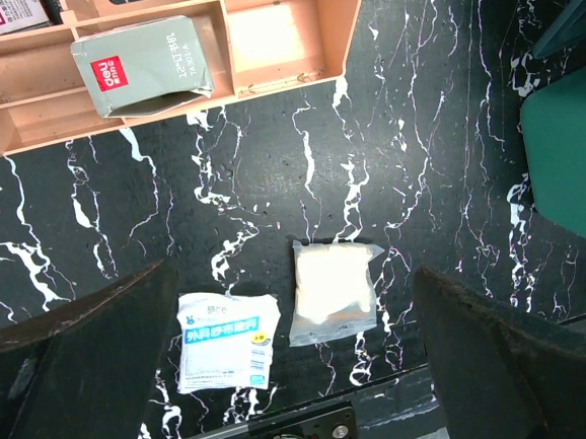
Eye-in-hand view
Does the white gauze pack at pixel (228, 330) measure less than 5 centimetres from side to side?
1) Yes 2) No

2

